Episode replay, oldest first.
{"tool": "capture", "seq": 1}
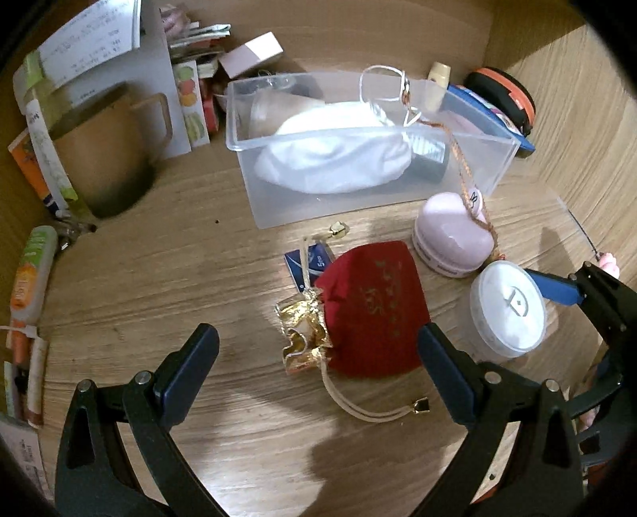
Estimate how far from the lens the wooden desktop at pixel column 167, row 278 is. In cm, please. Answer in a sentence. The z-distance from the camera to the wooden desktop at pixel column 167, row 278 is 14.6 centimetres.
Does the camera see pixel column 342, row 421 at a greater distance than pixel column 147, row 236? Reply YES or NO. NO.
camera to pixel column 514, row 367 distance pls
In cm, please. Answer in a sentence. The estimated depth of pixel column 514, row 367 from the camera is 11.6 centimetres.
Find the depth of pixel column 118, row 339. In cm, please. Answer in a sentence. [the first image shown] Seen from the camera, pixel column 118, row 339 lies at a depth of 11.6 centimetres.
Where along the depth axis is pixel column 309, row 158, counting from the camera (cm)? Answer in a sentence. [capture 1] Pixel column 309, row 158 has a depth from the camera of 13.4 centimetres.
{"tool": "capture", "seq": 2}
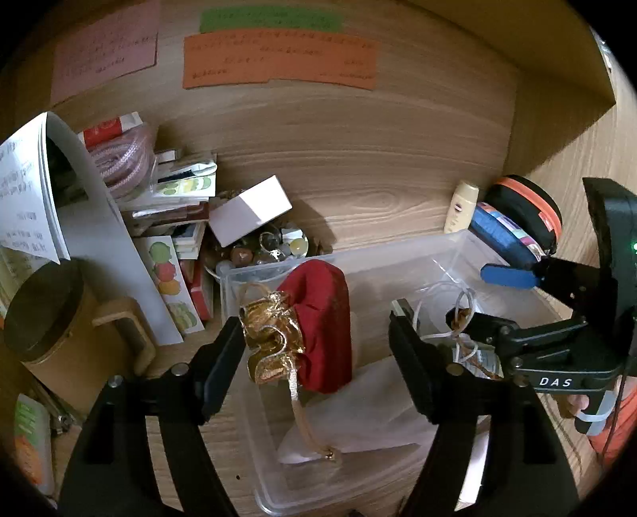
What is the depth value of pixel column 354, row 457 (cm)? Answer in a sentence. In camera coordinates, pixel column 354, row 457 has a depth of 12.9 centimetres.
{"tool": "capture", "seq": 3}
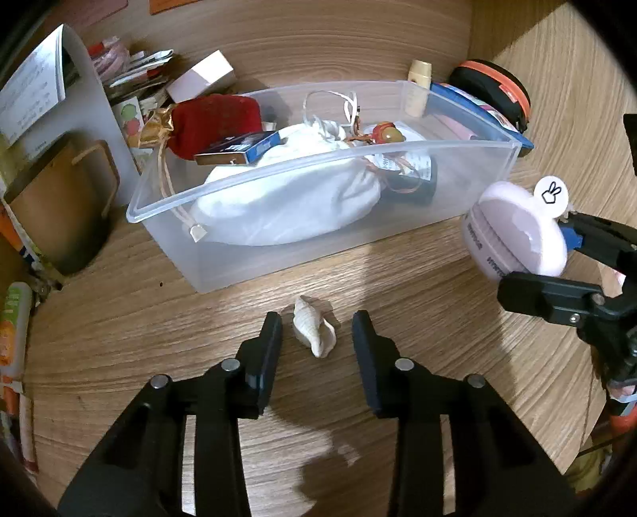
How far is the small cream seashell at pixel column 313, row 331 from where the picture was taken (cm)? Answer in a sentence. From the viewpoint of this photo, the small cream seashell at pixel column 313, row 331 is 11.2 centimetres away.
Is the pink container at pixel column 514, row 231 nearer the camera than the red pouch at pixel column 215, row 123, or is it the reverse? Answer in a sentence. Of the red pouch at pixel column 215, row 123 and the pink container at pixel column 514, row 231, the one nearer the lens is the pink container.
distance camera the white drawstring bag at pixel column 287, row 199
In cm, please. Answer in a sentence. Seen from the camera, the white drawstring bag at pixel column 287, row 199 lies at a depth of 11.0 centimetres.
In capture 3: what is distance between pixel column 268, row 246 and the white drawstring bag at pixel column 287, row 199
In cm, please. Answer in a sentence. The actual distance between pixel column 268, row 246 and the white drawstring bag at pixel column 287, row 199 is close to 3.2 centimetres.
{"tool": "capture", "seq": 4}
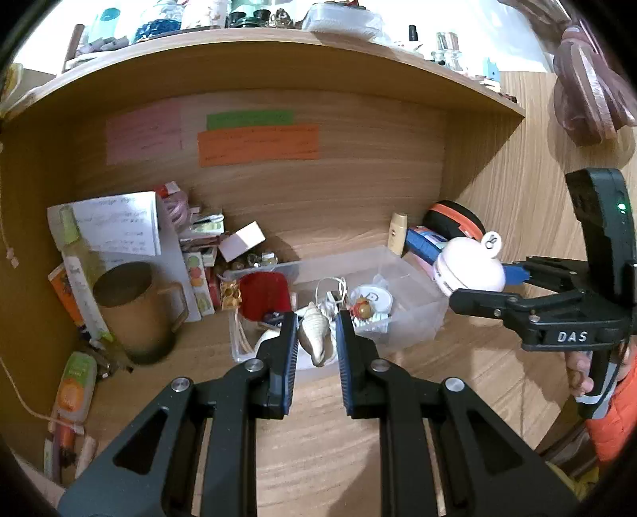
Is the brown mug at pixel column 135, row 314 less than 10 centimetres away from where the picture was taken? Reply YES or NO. NO.
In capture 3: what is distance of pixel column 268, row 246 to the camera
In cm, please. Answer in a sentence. The estimated depth of pixel column 268, row 246 from the camera is 13.1 centimetres.
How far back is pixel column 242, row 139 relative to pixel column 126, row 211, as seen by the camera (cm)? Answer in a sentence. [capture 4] Measured from the camera, pixel column 242, row 139 sits behind pixel column 126, row 211 by 15.8 centimetres.
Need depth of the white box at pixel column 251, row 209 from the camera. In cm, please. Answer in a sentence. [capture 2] The distance from the camera to the white box at pixel column 251, row 209 is 20.0 centimetres.
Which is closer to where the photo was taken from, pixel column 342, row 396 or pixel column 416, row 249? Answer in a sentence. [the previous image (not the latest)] Of pixel column 342, row 396 and pixel column 416, row 249, the camera is closer to pixel column 342, row 396.
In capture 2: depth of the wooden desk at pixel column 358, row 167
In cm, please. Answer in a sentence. Measured from the camera, the wooden desk at pixel column 358, row 167 is 28.6 centimetres away.
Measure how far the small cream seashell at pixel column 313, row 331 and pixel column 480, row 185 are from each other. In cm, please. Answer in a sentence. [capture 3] Taking depth into account, the small cream seashell at pixel column 313, row 331 and pixel column 480, row 185 are 16.6 centimetres apart.
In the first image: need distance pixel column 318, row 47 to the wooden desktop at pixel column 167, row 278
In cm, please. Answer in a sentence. In the real scene, pixel column 318, row 47 and the wooden desktop at pixel column 167, row 278 are separated by 36.6 centimetres, point to point.
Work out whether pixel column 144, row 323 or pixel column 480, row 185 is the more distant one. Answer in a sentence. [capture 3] As for pixel column 144, row 323 and pixel column 480, row 185, the farther away is pixel column 480, row 185.
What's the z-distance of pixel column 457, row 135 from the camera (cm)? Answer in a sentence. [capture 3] The camera sees pixel column 457, row 135 at a depth of 18.5 centimetres.
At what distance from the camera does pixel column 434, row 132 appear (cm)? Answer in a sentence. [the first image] From where the picture was taken, pixel column 434, row 132 is about 13.6 centimetres away.
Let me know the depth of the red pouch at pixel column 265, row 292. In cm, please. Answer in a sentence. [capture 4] The distance between the lens and the red pouch at pixel column 265, row 292 is 28.1 centimetres.
